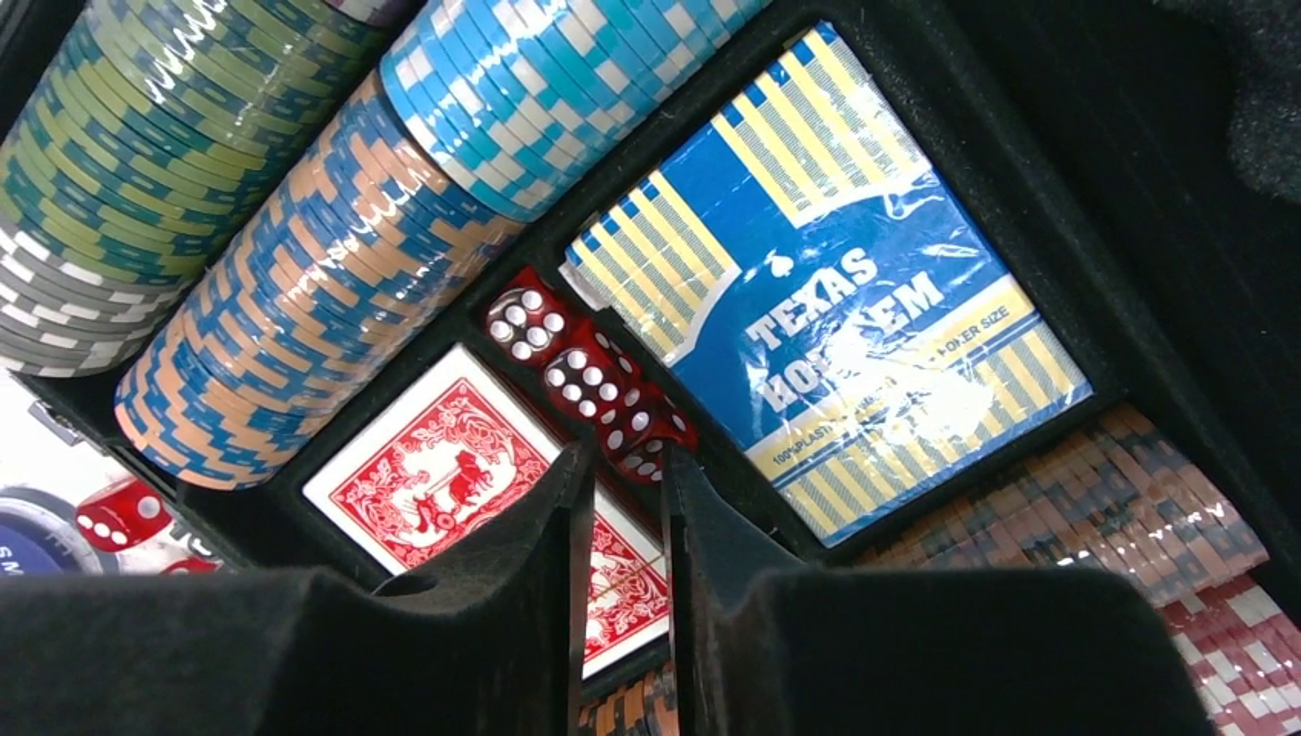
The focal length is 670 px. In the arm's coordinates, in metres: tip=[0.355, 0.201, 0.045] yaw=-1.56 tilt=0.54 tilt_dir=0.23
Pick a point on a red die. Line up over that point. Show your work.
Red die: at (123, 514)
Spot straight below the gripper: (632, 450)
Offset right in the picture: about -0.157 m
Offset up in the picture: about -0.037 m
Picture right, in the arm's axes = (cos(yaw), sin(yaw)) = (cos(-1.56), sin(-1.56)) = (0.011, -1.000)
Picture up, in the arm's axes = (-sin(yaw), cos(yaw)) = (1.000, 0.011)
Move = offset right * picture right + offset up * picture up = -0.157 * (0.011, -1.000) + (-0.037) * (1.000, 0.011) = (-0.039, 0.157) m
Target = tip + move = (0.355, 0.201) + (-0.039, 0.157) = (0.316, 0.358) m
Length of the move = sqrt((-0.039)^2 + 0.157^2) = 0.162 m
Lined up before the move (within 0.02 m)? 0.162 >= 0.02, so no
